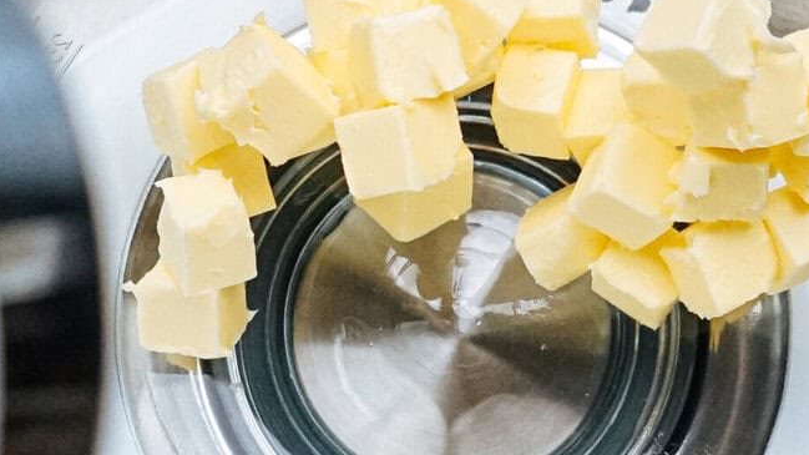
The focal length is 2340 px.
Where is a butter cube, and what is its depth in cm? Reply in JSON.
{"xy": [266, 95], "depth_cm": 39.7}
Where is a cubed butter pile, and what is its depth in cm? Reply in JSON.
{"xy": [642, 132], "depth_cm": 39.7}
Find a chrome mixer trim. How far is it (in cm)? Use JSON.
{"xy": [21, 233], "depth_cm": 28.9}
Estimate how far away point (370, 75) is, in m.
0.397
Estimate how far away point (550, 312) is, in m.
0.439
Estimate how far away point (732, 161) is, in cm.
39.2
